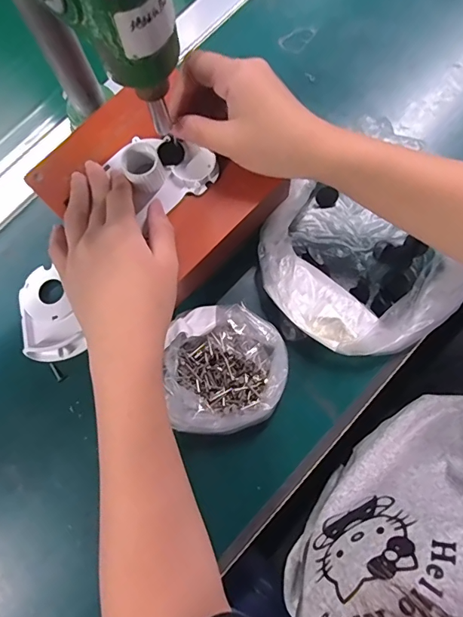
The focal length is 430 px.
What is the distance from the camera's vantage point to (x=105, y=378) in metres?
0.271

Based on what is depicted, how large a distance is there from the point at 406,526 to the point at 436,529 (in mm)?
16

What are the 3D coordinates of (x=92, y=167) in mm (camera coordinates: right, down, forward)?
(-104, -106, 323)

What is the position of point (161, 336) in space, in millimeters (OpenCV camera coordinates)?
(-45, 18, 278)

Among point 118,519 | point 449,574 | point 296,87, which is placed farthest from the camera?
point 296,87

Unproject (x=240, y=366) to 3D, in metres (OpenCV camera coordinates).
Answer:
(0.008, 0.047, 0.345)

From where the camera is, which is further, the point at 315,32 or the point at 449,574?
the point at 315,32

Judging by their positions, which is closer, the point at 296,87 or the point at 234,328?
the point at 234,328

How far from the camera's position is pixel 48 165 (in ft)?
1.106

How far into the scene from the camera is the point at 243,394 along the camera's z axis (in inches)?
13.50

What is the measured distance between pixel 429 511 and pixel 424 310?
0.156m

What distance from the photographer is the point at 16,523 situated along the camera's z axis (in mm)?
347

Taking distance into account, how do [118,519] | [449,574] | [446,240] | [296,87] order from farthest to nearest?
1. [296,87]
2. [446,240]
3. [118,519]
4. [449,574]

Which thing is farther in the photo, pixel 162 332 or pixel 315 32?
pixel 315 32

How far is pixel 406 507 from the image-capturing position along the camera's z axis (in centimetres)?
25.8

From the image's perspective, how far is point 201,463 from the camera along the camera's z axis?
342 mm

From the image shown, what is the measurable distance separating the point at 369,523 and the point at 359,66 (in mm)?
399

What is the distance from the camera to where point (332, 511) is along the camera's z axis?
0.992 feet

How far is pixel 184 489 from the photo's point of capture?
0.965 ft

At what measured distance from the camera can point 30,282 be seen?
1.251 ft

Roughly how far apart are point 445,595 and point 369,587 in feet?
0.117

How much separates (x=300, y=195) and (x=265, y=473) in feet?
0.750
